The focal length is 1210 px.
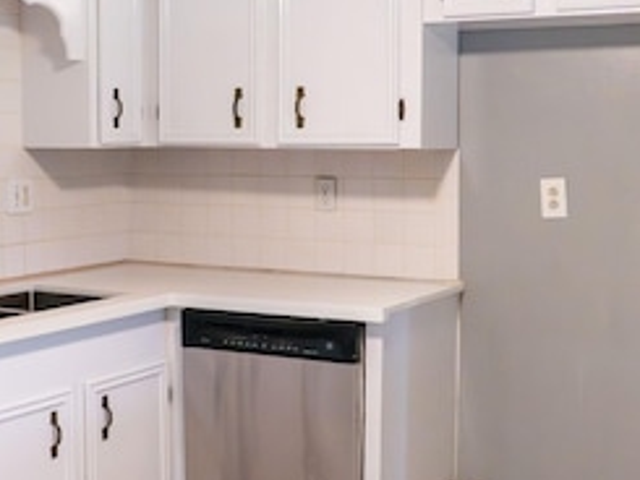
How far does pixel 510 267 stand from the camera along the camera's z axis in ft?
13.5

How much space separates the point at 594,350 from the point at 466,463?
599mm

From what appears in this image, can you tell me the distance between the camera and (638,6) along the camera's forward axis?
11.9ft

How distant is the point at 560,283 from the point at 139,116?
60.9 inches

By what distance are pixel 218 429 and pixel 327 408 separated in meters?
0.41

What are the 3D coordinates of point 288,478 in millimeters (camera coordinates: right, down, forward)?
(-101, 742, 3774)

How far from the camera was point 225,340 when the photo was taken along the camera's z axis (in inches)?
150

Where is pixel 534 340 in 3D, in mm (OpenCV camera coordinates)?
(705, 333, 4107)

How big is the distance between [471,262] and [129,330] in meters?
1.20

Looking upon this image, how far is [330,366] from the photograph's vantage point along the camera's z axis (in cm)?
365

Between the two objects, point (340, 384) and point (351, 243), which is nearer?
point (340, 384)

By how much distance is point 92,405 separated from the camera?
358cm

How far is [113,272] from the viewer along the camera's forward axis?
4.38m

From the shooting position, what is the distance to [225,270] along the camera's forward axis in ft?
14.8

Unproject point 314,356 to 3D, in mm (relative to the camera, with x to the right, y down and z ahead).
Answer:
(-19, 350, 3666)

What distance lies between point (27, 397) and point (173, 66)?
1.42 m

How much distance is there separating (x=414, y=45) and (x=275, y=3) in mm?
511

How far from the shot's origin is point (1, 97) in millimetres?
4059

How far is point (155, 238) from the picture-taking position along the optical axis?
4718mm
